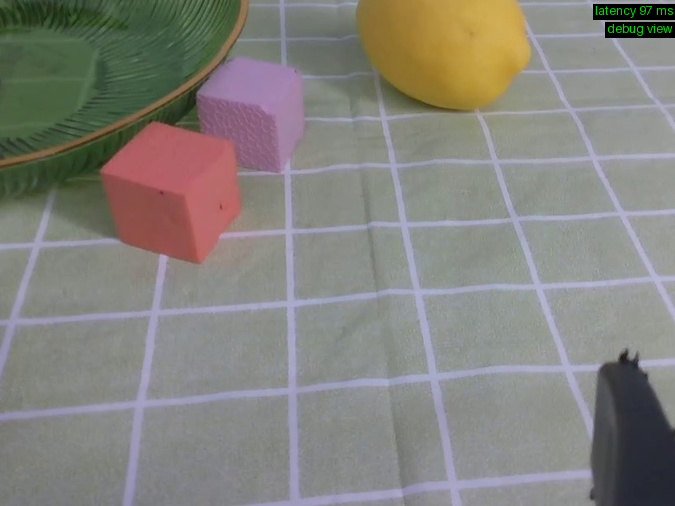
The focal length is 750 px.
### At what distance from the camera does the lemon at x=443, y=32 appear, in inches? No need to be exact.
approx. 14 inches

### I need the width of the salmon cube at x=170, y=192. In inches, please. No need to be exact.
approx. 2 inches

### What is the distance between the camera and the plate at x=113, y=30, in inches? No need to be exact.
approx. 17 inches

